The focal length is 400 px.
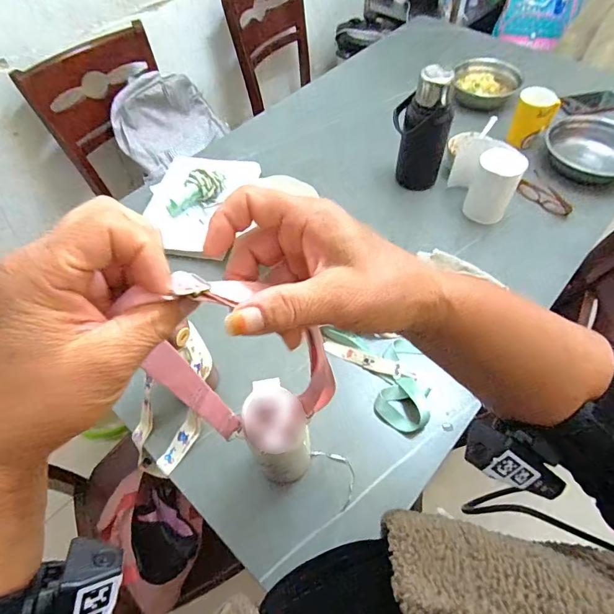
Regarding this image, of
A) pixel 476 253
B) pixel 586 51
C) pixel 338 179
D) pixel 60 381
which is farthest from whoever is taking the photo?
pixel 586 51

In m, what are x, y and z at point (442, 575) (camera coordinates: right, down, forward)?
(0.072, 0.143, 0.214)

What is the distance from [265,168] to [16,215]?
3.095 feet

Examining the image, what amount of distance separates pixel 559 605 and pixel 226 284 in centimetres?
23.4

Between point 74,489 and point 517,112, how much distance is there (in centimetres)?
136.6

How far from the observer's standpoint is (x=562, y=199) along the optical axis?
0.848 metres

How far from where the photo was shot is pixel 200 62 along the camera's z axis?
1508mm

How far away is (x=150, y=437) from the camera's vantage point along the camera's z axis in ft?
2.156

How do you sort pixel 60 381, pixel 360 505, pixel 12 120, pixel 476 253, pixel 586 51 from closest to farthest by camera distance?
pixel 60 381 → pixel 360 505 → pixel 476 253 → pixel 12 120 → pixel 586 51

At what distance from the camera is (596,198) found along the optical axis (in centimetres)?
83.9

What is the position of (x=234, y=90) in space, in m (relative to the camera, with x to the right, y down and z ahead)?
(-0.300, -0.896, 1.676)

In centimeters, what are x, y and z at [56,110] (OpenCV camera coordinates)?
(-70.9, -55.6, 114.5)

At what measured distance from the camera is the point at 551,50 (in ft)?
4.906

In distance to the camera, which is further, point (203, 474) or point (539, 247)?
point (539, 247)

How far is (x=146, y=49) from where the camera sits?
1.236 meters

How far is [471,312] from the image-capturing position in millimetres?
229

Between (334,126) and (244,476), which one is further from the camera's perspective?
(334,126)

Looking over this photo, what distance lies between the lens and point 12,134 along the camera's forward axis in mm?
1240

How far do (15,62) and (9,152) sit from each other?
270 millimetres

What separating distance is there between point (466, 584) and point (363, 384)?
48.9cm

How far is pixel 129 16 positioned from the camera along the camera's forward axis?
1.241m

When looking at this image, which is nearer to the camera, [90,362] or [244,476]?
[90,362]
